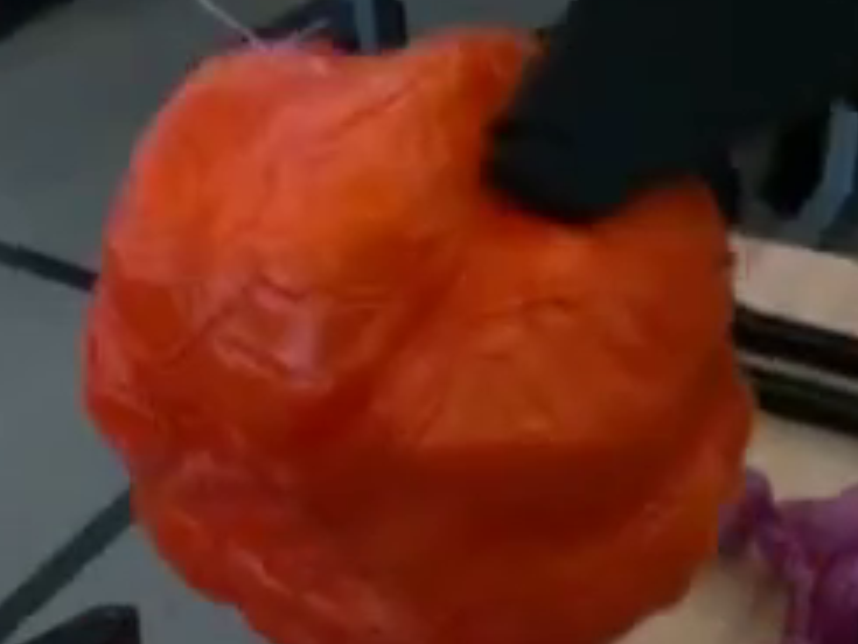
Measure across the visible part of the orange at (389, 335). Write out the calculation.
True span ~ 7.5 cm
Opposite edges: (147, 128), (684, 588)
Span in the image = sqrt((684 - 147)**2 + (588 - 128)**2) = 707 px
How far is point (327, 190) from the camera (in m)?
0.104
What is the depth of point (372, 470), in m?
0.107
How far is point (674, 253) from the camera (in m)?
0.107
